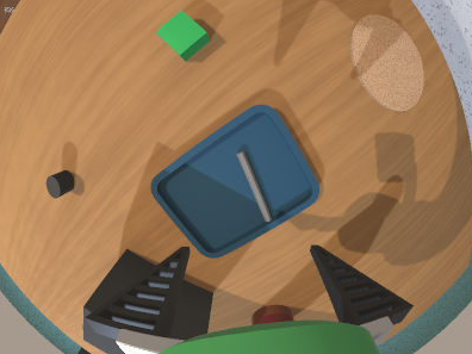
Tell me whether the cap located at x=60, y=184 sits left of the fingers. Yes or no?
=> yes
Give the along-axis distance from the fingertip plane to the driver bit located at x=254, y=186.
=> 7.5 centimeters from the fingertips.
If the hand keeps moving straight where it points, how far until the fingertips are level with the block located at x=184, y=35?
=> The block located at x=184, y=35: 7.0 centimeters.
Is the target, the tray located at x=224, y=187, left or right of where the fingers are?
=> I'm going with left.
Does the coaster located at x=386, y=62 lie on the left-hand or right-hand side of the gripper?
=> Right, judging by the image.
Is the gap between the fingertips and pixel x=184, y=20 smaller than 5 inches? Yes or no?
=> no
